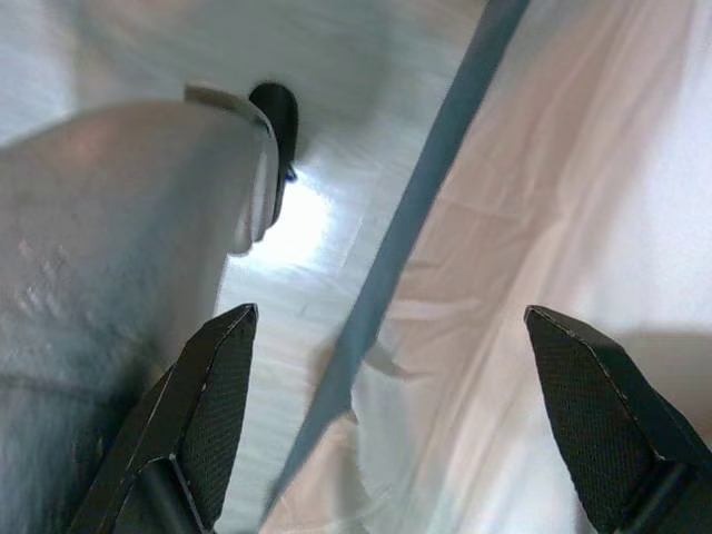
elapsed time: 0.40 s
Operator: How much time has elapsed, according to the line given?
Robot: The elapsed time is 0.40 s.
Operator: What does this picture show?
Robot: Two black gripper fingers reach over a crumpled, pale pinkish-white sheet of material with a blue-grey strip along its edge, with a large grey object on the left and a shiny floor below.
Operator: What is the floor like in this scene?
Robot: It is a pale, shiny floor that reflects a bright light.
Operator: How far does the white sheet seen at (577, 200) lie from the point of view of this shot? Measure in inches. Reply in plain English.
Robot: The z-distance from the camera to the white sheet seen at (577, 200) is 10.5 in.
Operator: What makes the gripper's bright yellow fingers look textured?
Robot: The fingers are black, not yellow; their inner faces have a fine textured pattern.
